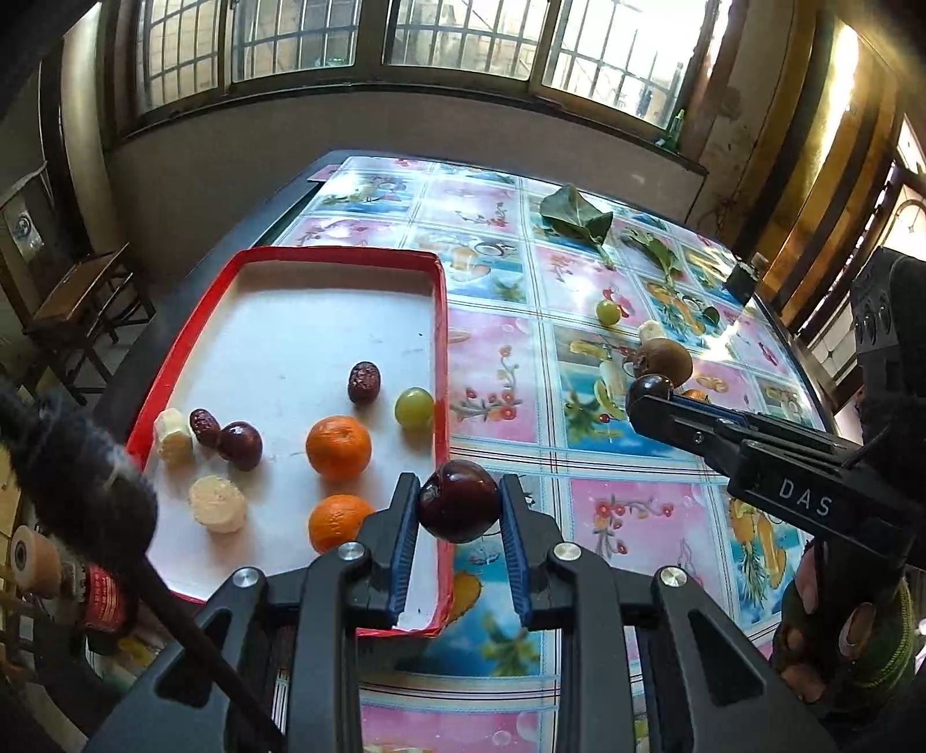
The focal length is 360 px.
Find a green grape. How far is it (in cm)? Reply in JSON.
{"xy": [414, 408], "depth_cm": 21.3}
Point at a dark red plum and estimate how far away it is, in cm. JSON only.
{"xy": [458, 501], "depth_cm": 10.5}
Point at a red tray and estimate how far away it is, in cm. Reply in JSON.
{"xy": [173, 370], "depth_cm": 19.9}
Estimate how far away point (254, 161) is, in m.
1.018
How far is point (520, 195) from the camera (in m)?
0.485
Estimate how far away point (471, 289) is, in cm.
32.7
